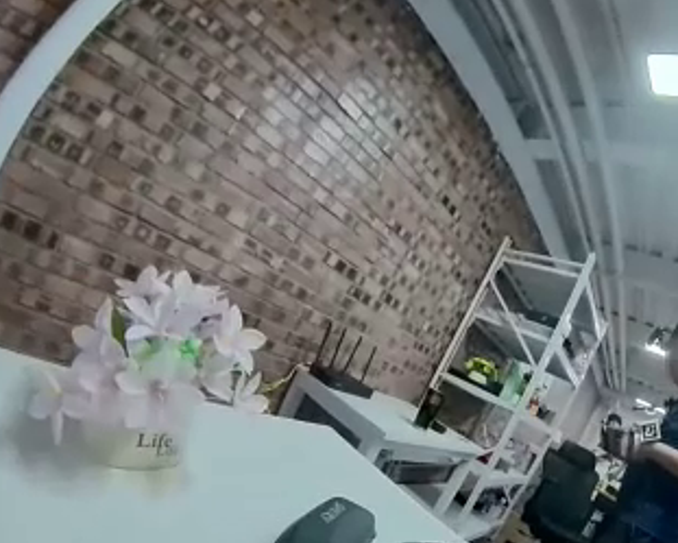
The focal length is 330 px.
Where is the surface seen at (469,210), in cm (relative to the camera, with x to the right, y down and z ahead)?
(70.3, -36.6, 178.8)

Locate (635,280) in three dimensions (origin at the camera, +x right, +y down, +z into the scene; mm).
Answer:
(2639, -113, 2303)

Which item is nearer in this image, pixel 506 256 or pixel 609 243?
pixel 506 256

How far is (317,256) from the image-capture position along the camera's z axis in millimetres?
1341

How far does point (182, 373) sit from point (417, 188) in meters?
1.461

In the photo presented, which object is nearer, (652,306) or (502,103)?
(502,103)

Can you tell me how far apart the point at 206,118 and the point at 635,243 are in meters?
3.305

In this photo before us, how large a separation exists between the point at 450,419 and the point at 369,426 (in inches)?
60.01

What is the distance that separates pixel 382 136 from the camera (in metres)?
1.411

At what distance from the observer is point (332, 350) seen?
143.9cm

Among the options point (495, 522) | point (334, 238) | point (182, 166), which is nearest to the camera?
point (182, 166)

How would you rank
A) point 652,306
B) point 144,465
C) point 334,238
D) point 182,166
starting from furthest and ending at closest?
1. point 652,306
2. point 334,238
3. point 182,166
4. point 144,465

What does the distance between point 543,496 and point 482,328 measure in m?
1.235

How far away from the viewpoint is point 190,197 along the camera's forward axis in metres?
1.073

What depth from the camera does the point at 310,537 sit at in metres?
0.201

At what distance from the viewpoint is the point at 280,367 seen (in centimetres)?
131.5

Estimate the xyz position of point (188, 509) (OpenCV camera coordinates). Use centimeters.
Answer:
(-15.4, 20.5, 25.1)

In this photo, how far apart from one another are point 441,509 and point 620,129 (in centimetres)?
236.6

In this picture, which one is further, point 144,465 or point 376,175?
point 376,175

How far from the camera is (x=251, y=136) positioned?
114.5 cm

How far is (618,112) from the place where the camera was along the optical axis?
1.548 meters

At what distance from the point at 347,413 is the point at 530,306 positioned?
6.285 ft

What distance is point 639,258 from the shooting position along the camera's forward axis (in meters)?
2.349
